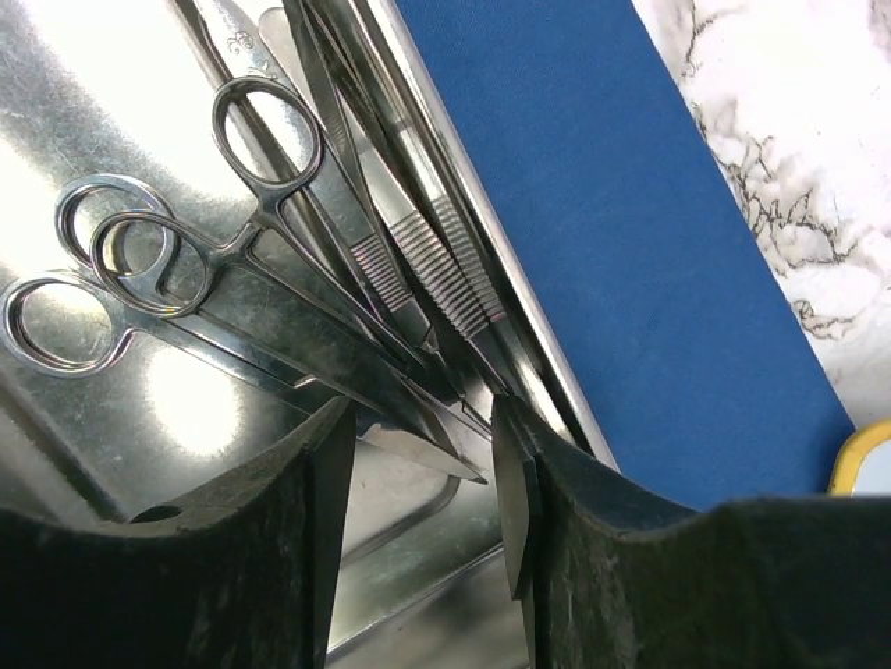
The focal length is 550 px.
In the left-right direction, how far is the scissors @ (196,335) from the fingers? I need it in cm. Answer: 5.9 centimetres to the left
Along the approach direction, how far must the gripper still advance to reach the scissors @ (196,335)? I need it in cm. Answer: 1.2 centimetres
